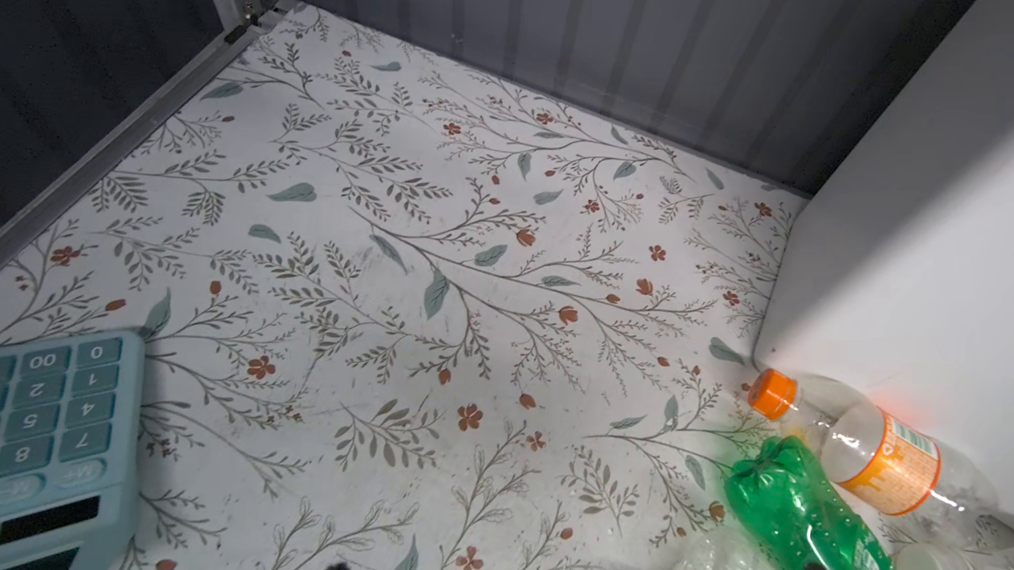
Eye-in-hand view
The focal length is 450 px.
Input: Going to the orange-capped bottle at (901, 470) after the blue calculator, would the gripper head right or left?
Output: Right
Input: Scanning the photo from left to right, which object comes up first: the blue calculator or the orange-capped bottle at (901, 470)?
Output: The blue calculator
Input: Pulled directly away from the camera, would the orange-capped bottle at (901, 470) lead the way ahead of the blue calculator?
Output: Yes
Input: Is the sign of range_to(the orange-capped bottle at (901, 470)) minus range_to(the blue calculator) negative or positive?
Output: Positive
